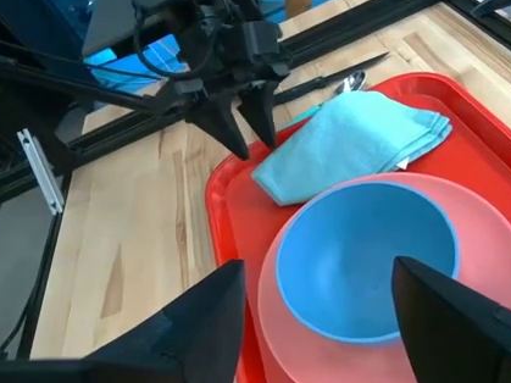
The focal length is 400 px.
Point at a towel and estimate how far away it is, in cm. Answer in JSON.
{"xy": [366, 133], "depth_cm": 47.0}
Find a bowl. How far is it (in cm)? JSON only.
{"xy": [368, 222], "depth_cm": 38.4}
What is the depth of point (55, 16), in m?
2.497
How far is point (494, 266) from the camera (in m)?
0.343
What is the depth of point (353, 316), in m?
0.359
